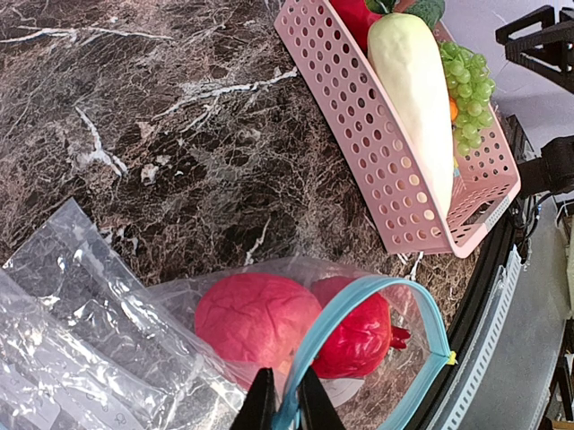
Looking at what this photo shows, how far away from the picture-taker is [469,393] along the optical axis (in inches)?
12.06

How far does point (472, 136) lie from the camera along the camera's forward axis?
0.306m

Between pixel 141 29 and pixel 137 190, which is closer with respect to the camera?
pixel 137 190

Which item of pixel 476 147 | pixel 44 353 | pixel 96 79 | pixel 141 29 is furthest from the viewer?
pixel 476 147

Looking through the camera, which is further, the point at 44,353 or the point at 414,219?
the point at 414,219

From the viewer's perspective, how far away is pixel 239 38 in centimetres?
26.5

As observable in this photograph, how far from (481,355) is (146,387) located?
15.82 inches

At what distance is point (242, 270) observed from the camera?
0.223 metres

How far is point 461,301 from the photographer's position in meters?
0.323

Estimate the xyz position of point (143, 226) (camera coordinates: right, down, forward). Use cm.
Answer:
(-9.4, 0.7, 20.0)

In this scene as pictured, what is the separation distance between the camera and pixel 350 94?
0.237 metres

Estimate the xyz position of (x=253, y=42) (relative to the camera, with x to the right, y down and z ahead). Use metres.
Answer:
(-0.025, -0.171, 0.270)

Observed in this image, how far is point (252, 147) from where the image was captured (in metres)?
0.247

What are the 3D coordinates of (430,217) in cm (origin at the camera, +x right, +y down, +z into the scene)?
(11.6, 0.1, 21.8)

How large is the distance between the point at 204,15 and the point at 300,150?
0.169 meters

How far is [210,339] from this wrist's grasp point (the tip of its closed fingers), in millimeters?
55

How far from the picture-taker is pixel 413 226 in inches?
9.33

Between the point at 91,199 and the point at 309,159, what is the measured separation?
0.597 feet

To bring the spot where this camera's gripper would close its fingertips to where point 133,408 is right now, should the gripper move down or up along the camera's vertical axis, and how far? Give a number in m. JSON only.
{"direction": "down", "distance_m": 0.079}

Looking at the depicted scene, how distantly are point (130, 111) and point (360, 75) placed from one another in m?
0.182

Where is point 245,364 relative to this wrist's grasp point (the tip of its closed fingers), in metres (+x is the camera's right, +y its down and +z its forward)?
(-0.018, 0.012, 0.034)

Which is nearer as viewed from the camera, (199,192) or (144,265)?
(144,265)

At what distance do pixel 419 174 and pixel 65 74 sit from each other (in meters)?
0.291

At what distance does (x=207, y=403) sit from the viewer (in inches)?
7.52

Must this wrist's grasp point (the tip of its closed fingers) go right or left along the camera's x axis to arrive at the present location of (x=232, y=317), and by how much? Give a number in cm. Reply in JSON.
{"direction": "left", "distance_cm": 2.4}

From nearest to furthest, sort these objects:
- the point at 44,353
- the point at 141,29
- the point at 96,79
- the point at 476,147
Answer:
the point at 44,353 → the point at 96,79 → the point at 141,29 → the point at 476,147

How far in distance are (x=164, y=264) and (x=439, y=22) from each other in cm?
41.2
